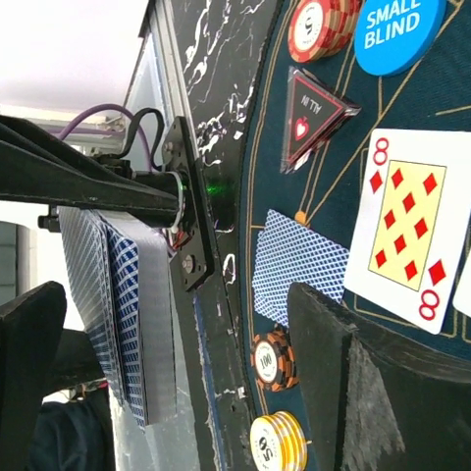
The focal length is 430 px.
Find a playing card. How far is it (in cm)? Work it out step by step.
Location: (422, 162)
Endpoints: (390, 311), (431, 130)
Size in pixels = sqrt((431 - 390)^2 + (311 - 130)^2) = 186 px
Physical size ≈ 8.8 cm
Depth = focal length * physical size / size in pixels = 430 * 8.8 / 186 = 20.3 cm
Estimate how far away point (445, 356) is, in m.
0.081
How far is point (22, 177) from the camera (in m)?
0.131
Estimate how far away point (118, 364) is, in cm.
13.8
